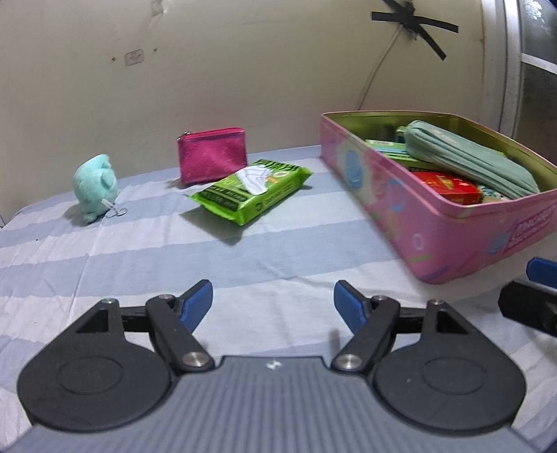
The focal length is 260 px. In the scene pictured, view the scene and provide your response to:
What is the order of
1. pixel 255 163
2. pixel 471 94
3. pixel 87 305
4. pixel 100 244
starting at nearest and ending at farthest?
pixel 87 305 < pixel 100 244 < pixel 255 163 < pixel 471 94

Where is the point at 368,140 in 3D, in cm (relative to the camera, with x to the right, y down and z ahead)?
(15.3, -13.3, 37.9)

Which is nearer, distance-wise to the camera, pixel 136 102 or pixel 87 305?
pixel 87 305

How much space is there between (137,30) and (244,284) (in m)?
0.428

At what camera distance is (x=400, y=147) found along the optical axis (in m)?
0.346

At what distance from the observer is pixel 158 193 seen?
13.97 inches

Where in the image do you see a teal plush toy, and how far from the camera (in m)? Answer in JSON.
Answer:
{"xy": [95, 186], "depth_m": 0.296}

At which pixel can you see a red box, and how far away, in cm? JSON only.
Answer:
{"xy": [449, 186], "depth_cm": 25.1}

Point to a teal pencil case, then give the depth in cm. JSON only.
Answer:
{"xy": [469, 156], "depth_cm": 25.5}

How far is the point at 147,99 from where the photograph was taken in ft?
1.223

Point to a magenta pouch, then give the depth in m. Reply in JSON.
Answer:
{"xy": [212, 153], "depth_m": 0.355}

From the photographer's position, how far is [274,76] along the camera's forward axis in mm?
388

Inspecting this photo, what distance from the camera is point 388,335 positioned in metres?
0.076

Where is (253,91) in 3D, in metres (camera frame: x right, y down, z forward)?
(-0.032, -0.224, 0.399)

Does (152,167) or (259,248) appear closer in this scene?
(259,248)

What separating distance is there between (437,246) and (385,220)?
7.4 centimetres

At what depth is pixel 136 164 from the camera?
43.4cm

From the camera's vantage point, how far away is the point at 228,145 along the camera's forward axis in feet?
1.171

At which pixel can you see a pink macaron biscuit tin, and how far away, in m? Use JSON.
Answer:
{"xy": [449, 244], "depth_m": 0.154}

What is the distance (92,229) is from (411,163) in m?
0.440

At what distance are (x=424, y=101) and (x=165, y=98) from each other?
510 millimetres

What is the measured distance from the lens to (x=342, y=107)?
43.4 centimetres

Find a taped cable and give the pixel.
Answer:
(411, 24)
